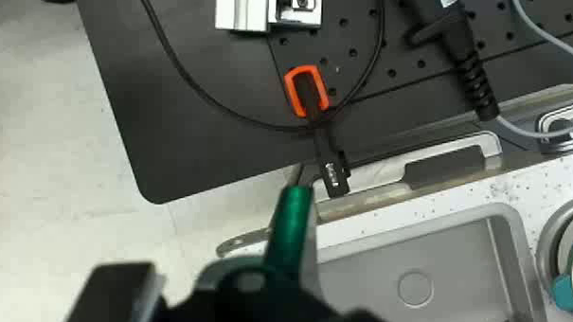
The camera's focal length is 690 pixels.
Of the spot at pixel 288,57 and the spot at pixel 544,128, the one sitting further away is the spot at pixel 544,128.
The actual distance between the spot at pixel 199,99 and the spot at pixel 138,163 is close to 77 mm.
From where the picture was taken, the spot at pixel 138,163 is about 633 mm away.
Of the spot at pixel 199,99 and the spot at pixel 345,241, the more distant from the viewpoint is the spot at pixel 345,241.
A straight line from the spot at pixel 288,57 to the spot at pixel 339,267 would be 272 mm long.
